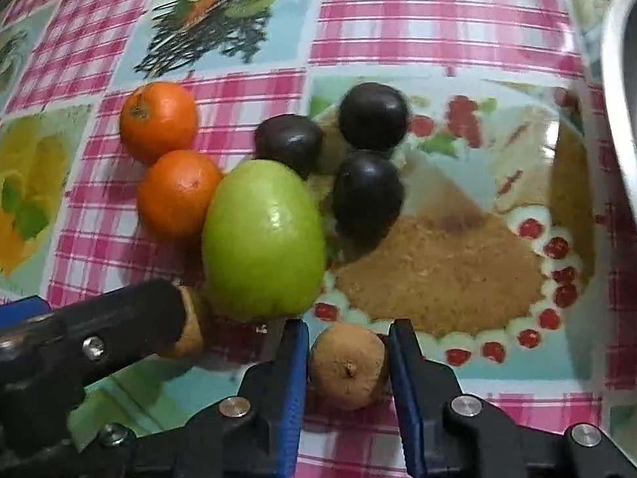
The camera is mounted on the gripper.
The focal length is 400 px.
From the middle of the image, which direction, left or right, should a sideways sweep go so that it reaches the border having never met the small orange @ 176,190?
Right.
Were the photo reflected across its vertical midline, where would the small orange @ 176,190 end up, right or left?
Right.
